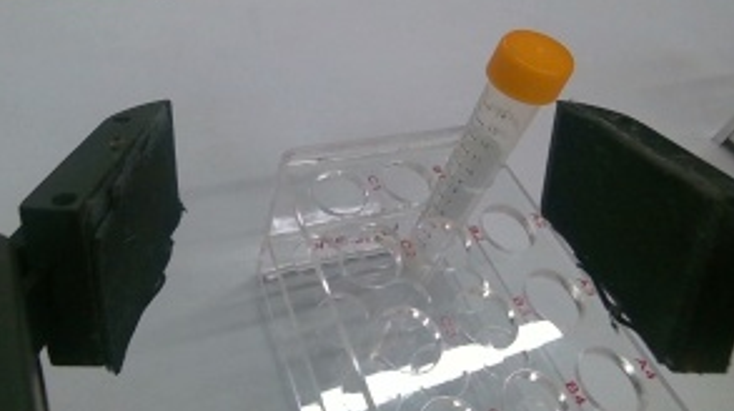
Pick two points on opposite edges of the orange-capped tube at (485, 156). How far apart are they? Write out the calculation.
Actual size ≈ 6.2 cm
Opposite edges: (451, 225), (545, 37)
Size in pixels = √((545 - 451)² + (225 - 37)²) = 210 px
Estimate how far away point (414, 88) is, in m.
0.32
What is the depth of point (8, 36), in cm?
29.7
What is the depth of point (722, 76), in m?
0.40
